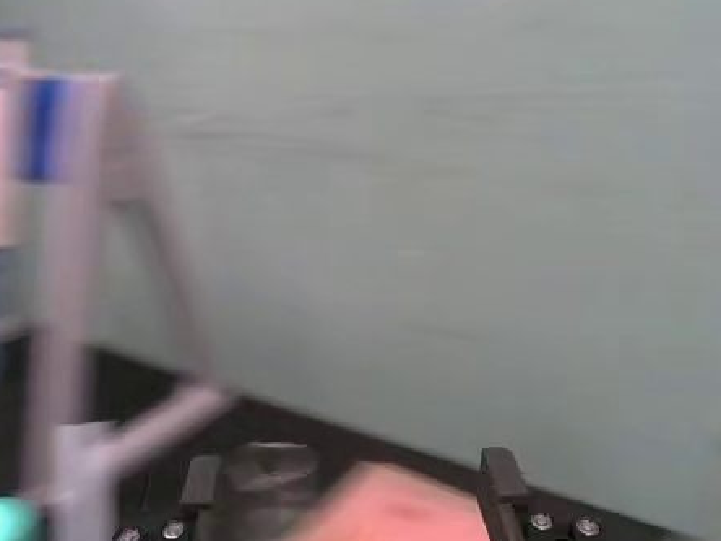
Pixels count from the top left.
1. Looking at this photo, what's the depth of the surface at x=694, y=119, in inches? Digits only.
22.0
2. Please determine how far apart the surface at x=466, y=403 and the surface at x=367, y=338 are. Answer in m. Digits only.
0.139
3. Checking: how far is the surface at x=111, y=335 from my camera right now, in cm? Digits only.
102.2
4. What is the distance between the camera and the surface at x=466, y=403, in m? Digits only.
0.751
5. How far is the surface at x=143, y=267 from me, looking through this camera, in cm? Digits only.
93.5
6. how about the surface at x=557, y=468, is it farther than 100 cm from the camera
no
